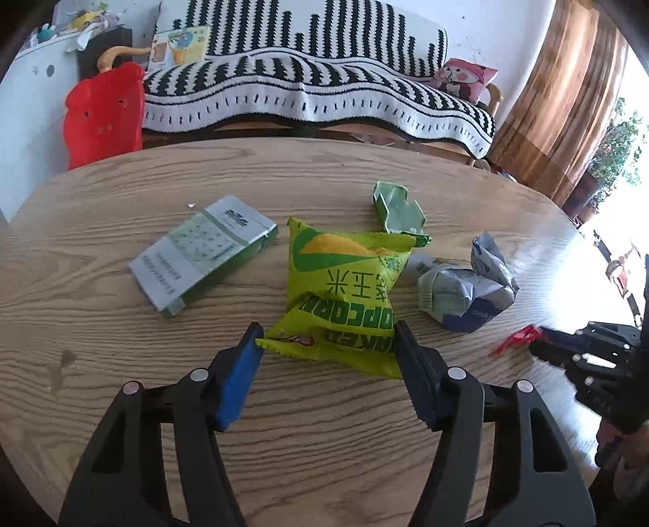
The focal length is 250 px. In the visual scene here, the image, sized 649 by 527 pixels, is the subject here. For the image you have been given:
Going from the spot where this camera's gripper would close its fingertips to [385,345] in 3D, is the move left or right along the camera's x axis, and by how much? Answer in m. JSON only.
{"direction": "right", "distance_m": 0.027}

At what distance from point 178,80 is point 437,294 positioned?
0.874 metres

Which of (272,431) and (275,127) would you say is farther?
(275,127)

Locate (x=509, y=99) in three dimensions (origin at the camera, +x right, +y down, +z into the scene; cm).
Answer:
(159.9, -141.9, 135.8)

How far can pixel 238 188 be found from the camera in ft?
0.719

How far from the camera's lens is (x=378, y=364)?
0.109 meters

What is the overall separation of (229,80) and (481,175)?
0.720 meters

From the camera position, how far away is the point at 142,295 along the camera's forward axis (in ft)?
0.448

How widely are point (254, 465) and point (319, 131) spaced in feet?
2.832

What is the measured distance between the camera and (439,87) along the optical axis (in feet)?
2.972

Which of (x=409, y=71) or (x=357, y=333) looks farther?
(x=409, y=71)

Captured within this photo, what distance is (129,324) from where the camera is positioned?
122 mm

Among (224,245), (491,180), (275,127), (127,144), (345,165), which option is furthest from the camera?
(275,127)

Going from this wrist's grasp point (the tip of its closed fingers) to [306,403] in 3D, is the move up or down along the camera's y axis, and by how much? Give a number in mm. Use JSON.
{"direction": "down", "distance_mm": 41}

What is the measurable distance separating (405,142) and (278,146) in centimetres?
77.9

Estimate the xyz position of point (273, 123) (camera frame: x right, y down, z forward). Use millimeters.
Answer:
(-163, -443, 691)

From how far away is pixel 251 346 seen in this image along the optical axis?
9.6 centimetres

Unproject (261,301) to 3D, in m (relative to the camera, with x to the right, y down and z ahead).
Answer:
(-0.040, 0.024, 0.153)

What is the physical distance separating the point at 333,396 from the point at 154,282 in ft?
0.417

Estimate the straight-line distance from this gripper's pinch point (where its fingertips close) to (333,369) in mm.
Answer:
27

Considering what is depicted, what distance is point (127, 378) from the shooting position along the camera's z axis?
101mm

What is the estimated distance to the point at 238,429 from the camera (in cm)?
10.2

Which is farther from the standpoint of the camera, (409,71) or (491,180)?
(409,71)

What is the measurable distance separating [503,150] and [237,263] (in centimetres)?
239.3

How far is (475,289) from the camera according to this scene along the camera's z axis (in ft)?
0.396

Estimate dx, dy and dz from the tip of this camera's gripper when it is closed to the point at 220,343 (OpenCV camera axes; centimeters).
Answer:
(-6.1, 1.2, 0.0)

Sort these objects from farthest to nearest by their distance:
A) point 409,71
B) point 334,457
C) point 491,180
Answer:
point 409,71 > point 491,180 > point 334,457
